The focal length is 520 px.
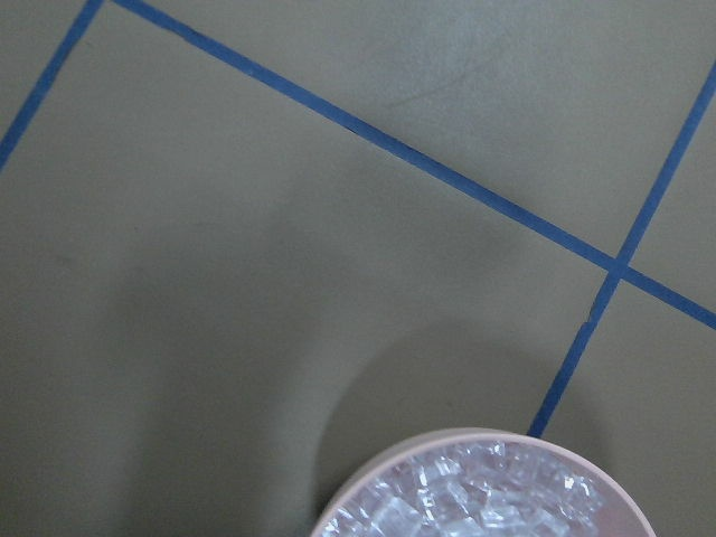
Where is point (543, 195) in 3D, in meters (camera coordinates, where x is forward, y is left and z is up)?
(0.362, -0.128, 0.050)

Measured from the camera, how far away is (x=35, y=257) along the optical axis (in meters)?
0.34

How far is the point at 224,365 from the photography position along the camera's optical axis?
344mm

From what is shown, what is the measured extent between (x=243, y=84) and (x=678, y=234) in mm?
322

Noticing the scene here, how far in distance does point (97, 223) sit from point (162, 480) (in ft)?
0.57

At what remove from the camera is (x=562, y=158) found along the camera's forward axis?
1.192ft

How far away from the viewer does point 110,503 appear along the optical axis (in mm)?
338

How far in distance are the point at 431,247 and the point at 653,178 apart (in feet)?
0.55

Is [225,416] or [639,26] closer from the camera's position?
[225,416]

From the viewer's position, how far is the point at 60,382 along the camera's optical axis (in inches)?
13.27

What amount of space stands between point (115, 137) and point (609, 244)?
0.34 metres

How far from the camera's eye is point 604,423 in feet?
1.19

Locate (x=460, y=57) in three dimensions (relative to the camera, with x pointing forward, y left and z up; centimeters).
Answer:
(36.0, -7.0, 14.6)

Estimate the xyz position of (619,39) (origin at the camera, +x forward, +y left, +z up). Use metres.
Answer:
(0.368, -0.185, 0.162)

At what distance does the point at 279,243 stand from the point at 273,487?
16.3 centimetres

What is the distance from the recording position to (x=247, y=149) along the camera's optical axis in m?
0.35

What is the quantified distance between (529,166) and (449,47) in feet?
0.33

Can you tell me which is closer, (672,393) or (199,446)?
(199,446)

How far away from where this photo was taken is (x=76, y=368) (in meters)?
0.34

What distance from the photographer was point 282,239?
349mm
